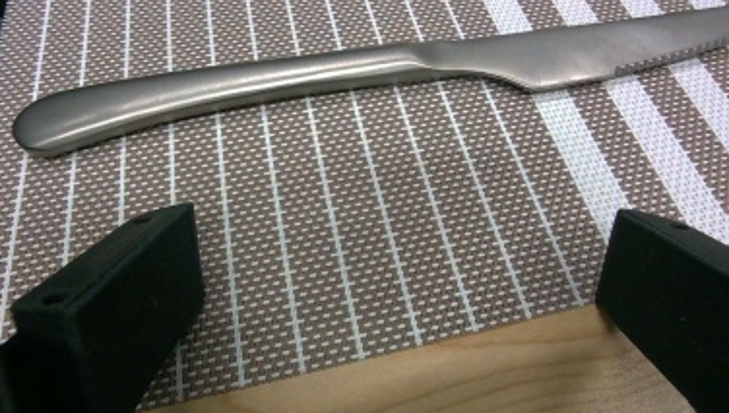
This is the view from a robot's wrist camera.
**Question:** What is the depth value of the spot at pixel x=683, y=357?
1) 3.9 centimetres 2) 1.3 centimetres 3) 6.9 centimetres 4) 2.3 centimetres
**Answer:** 3)

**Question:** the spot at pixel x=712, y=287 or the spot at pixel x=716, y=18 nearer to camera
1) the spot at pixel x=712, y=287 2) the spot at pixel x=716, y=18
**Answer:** 1)

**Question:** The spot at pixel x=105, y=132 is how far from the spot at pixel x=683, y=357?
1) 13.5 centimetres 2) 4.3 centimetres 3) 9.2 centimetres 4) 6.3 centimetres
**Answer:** 1)

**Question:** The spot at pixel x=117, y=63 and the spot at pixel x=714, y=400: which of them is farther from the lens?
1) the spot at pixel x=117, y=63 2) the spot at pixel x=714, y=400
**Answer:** 1)

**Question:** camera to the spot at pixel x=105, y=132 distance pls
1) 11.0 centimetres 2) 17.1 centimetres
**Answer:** 1)

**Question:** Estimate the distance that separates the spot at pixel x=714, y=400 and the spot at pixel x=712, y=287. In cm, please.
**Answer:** 1.7 centimetres

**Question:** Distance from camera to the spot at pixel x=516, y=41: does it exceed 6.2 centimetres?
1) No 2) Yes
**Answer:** 2)

